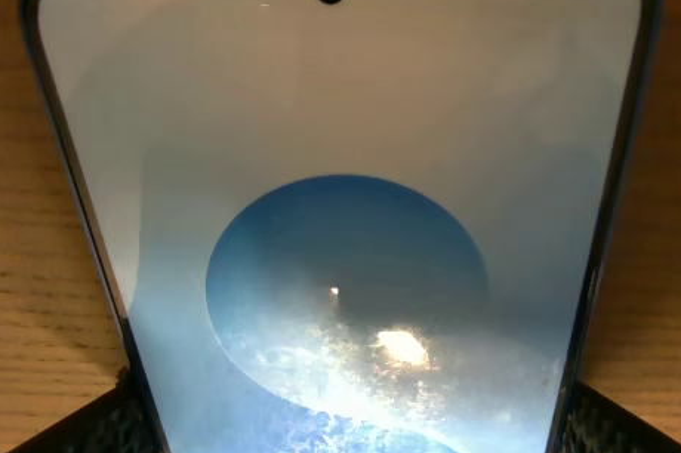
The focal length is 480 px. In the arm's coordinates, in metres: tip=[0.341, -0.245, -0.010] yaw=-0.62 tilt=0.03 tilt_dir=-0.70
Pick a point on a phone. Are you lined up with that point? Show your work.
Phone: at (344, 131)
Spot straight below the gripper: (351, 407)
Offset right in the image ~ -0.002 m
Offset up in the image ~ 0.058 m
Image right, in the arm's axes = (cos(yaw), sin(yaw)) = (cos(-0.62), sin(-0.62)) = (0.814, -0.581)
Image up, in the arm's axes = (-sin(yaw), cos(yaw)) = (0.581, 0.814)
Move = offset right * image right + offset up * image up = -0.002 * (0.814, -0.581) + 0.058 * (0.581, 0.814) = (0.032, 0.048) m
Target = tip + move = (0.341, -0.245) + (0.032, 0.048) = (0.373, -0.197) m
Distance to move = sqrt(0.032**2 + 0.048**2) = 0.058 m
Lined up (within 0.02 m)? 0.058 >= 0.02, so no
